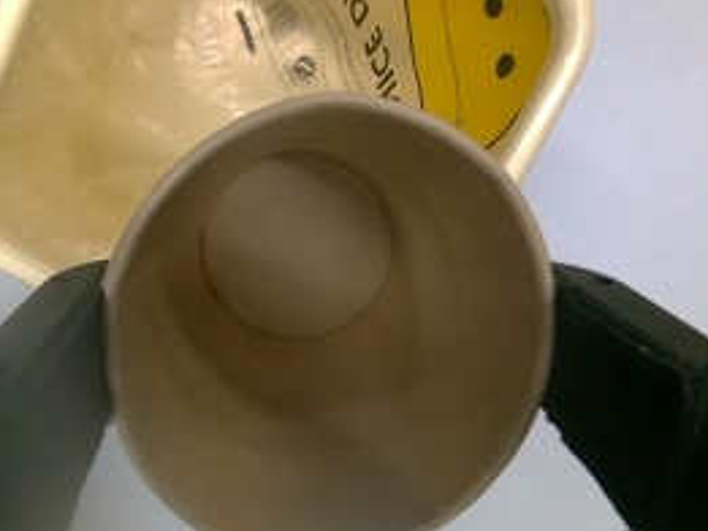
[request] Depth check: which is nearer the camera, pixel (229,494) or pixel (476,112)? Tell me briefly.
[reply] Pixel (229,494) sits closer.
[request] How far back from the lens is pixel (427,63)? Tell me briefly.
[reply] About 24.0 centimetres.
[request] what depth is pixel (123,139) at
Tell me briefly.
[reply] It's 28.8 centimetres away.
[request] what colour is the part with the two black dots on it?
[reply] bright yellow
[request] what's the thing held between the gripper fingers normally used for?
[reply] holding drinks
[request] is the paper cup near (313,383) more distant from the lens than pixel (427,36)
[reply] no
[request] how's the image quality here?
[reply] It's a bit soft and low-res, but the main objects are still easy to make out.
